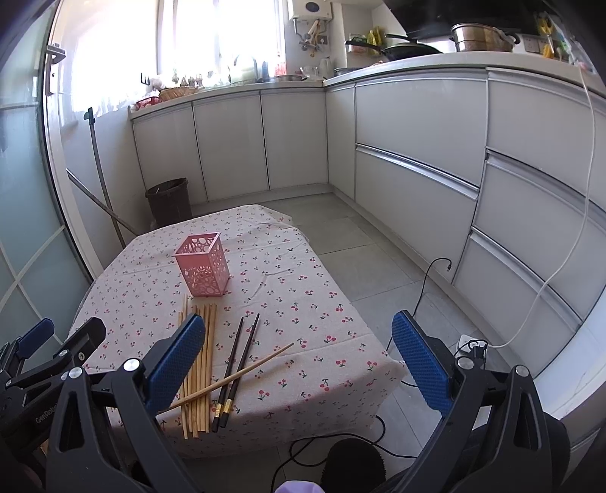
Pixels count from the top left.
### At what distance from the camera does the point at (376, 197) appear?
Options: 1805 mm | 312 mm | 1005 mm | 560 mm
1005 mm

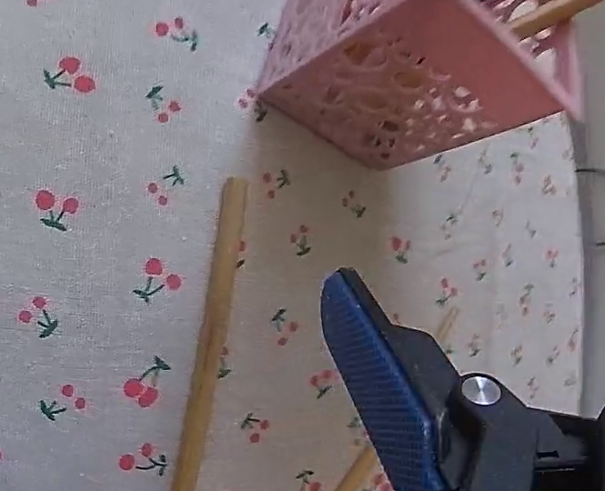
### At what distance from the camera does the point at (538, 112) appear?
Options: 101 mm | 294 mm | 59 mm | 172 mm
172 mm

